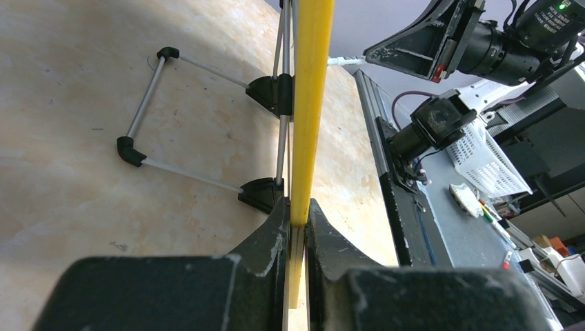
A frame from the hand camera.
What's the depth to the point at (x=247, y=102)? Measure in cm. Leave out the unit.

36.6

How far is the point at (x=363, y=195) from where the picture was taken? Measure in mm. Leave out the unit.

428

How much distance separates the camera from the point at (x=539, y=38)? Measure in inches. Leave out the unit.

12.9

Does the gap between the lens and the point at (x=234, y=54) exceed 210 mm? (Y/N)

Y.

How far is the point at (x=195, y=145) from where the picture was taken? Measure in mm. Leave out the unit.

270

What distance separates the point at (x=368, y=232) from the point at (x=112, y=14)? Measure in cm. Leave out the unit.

37.5

